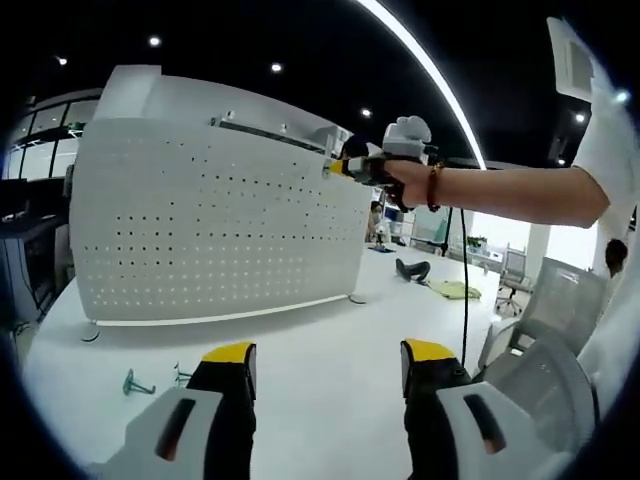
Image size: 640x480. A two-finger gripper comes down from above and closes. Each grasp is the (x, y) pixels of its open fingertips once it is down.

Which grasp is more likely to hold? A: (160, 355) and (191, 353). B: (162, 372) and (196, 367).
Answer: B

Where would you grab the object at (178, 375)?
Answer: [[169, 372], [189, 373]]

